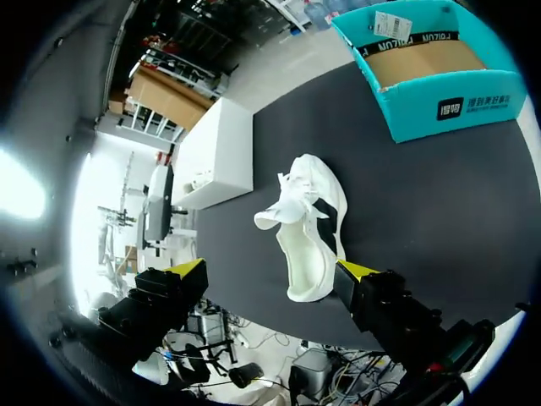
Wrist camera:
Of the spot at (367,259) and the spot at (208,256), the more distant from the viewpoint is the spot at (208,256).
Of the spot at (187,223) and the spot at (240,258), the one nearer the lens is the spot at (240,258).
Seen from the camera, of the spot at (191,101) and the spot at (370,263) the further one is the spot at (191,101).
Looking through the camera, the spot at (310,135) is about 42.7 cm away.
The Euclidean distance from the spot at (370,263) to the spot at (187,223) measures 283.9 cm.
